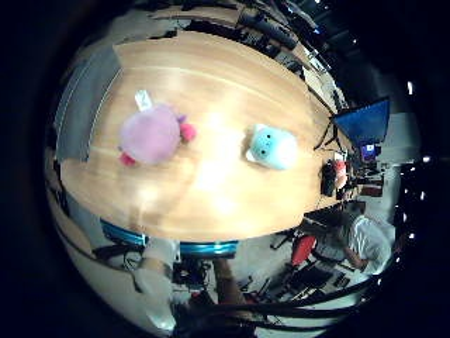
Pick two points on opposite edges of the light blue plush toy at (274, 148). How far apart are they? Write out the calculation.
Actual span ≈ 11.4 cm
Opposite edges: (250, 141), (295, 154)
Apparent span = √((295 − 250)² + (154 − 141)²) = 47 px
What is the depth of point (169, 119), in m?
0.17
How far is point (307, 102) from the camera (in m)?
0.42
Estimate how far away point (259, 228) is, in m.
0.29
